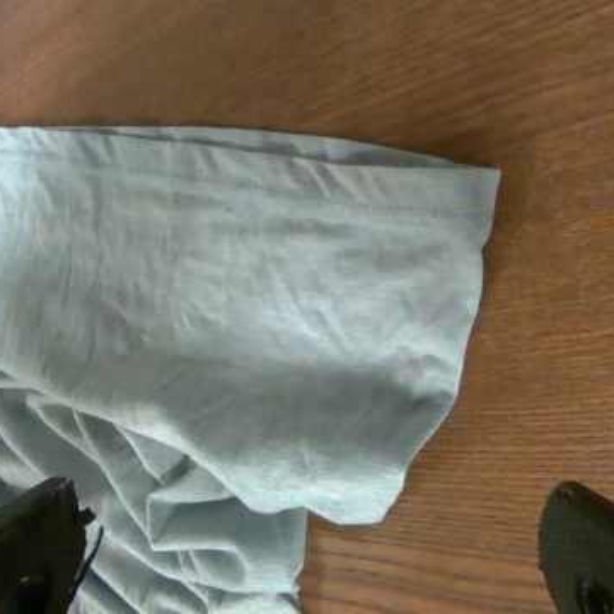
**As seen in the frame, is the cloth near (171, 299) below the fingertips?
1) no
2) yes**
1

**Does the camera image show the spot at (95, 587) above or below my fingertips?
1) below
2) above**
1

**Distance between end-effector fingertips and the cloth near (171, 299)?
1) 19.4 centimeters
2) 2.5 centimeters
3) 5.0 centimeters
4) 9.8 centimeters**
1

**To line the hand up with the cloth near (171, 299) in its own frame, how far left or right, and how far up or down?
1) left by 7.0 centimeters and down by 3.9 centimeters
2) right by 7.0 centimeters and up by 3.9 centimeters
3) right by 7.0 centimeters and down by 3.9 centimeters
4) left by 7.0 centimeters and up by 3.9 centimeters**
1

